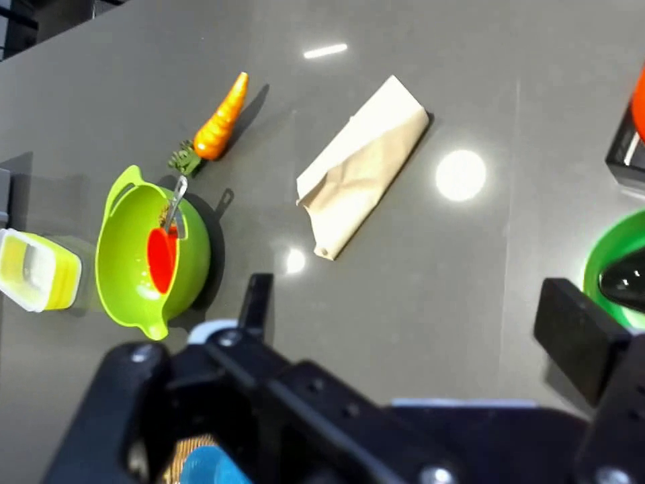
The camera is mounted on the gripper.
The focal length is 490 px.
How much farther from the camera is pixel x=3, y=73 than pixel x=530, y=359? My estimate is 74.4cm.
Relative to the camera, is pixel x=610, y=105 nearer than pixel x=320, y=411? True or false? False
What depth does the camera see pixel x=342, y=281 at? Depth: 53.9cm.
